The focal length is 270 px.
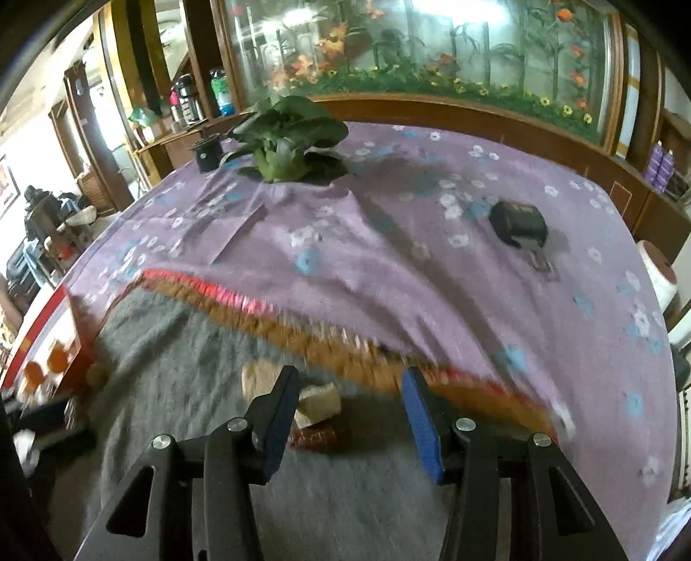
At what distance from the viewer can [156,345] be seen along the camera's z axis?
16.6 centimetres

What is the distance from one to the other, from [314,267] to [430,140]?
13.48 inches

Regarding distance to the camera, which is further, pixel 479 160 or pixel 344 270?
pixel 479 160

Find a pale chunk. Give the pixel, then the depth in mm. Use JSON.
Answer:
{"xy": [317, 403], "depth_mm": 120}

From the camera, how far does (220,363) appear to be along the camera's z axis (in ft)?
0.509

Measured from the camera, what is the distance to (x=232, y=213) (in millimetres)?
279

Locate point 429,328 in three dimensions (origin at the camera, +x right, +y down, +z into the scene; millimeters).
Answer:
(49, 13, 157)

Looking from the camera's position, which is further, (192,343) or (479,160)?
(479,160)

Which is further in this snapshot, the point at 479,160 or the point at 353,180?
the point at 479,160

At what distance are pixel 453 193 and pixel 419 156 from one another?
0.372ft

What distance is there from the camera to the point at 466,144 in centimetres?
35.7

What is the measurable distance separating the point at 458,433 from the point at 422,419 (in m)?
0.017

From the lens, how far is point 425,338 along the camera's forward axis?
0.153 m

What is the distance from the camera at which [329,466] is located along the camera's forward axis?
0.381 ft

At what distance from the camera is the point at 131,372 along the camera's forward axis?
0.154 m

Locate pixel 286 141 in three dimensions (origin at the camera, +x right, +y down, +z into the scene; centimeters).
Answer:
(-6.5, -17.3, 23.5)

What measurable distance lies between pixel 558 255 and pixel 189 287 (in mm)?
332

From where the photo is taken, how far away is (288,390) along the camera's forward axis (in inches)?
3.86
